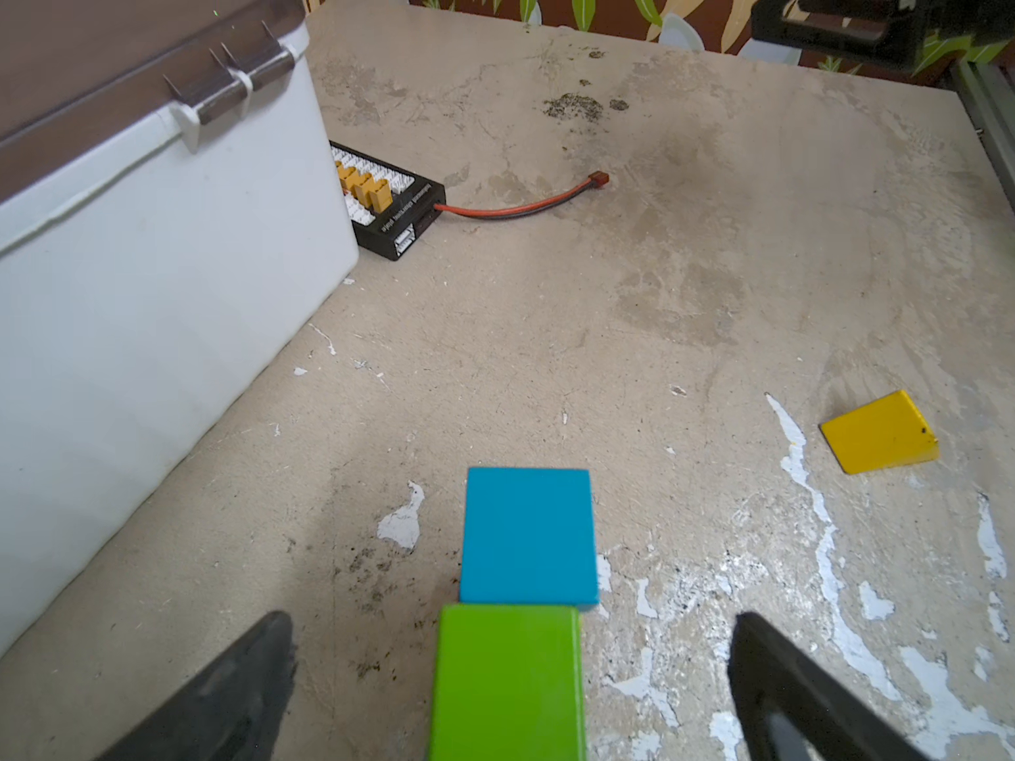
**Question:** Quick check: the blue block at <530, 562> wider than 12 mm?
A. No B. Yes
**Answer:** B

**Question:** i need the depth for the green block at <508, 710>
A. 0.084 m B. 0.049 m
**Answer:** A

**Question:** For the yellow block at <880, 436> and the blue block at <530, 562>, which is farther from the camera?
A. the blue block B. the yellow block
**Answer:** B

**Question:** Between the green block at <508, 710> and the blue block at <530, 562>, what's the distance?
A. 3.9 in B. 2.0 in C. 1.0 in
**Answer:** C

